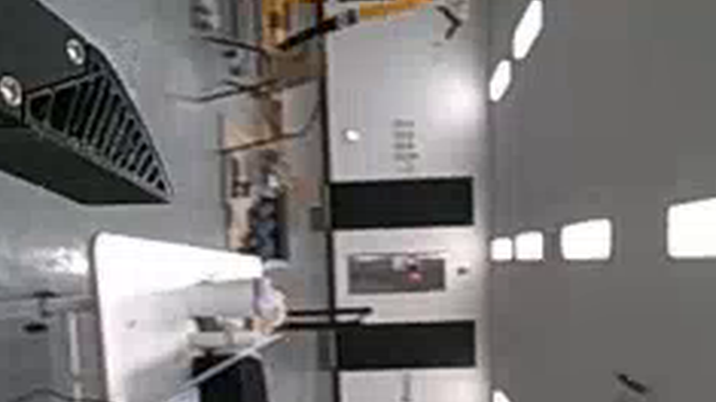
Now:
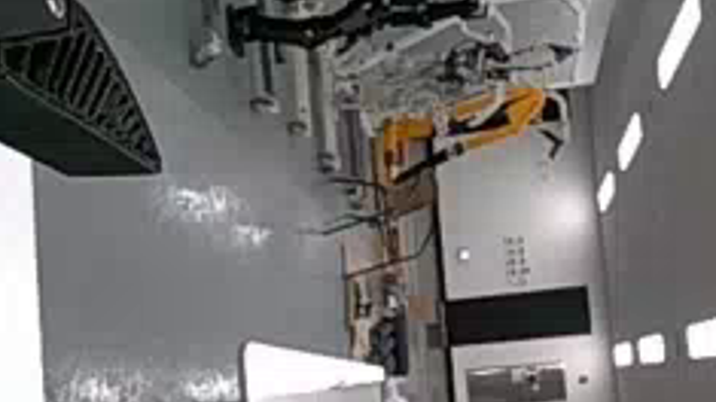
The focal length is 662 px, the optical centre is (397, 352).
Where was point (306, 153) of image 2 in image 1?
[178, 5]
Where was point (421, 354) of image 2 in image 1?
[302, 238]
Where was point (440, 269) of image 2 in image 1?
[325, 148]
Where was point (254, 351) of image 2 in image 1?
[107, 244]
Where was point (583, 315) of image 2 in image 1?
[467, 206]
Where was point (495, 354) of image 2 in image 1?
[378, 241]
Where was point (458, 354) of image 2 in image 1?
[340, 239]
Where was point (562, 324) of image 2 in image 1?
[446, 214]
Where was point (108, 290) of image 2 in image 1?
out of view
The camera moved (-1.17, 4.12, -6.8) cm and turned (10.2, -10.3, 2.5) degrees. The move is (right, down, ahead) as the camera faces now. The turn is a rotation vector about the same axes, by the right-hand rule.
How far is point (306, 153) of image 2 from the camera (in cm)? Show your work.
Match in image 1: (178, 5)
Lens distortion: small
Corrected for the turn = (178, 5) rotated by (-10.2, 10.3, -2.5) degrees = (304, 161)
Disparity in y = 161 - 153 = 8 px, too small to triangulate
Depth ~ 409.7 cm
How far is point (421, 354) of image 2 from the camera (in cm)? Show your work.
Match in image 1: (302, 238)
Lens distortion: small
Corrected for the turn = (302, 238) rotated by (-10.2, 10.3, -2.5) degrees = (420, 359)
Disparity in y = 359 - 354 = 5 px, too small to triangulate
Depth ~ 724.5 cm
